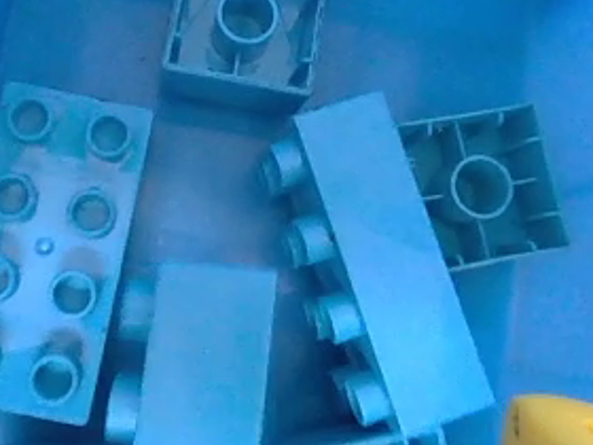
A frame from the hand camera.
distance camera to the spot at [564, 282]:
7.3 in.
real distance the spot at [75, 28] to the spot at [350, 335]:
3.6 in.
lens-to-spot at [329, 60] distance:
7.7 in.
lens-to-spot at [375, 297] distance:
6.3 in.
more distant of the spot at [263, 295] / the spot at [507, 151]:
The spot at [507, 151].
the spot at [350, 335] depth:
6.3 in.
